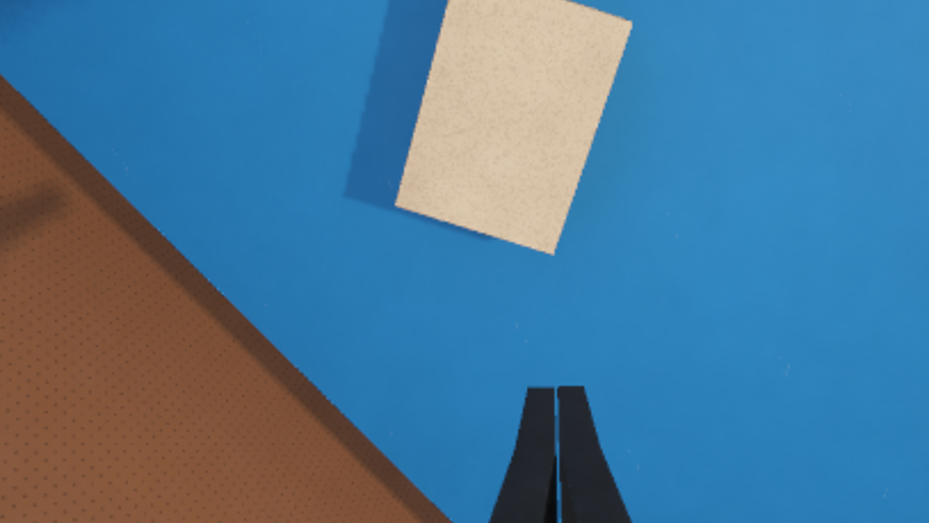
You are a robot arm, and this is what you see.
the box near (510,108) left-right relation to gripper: Left
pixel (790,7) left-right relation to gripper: Right
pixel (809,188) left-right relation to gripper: Right
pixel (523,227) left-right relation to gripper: Left
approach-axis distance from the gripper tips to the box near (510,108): 30.0 cm
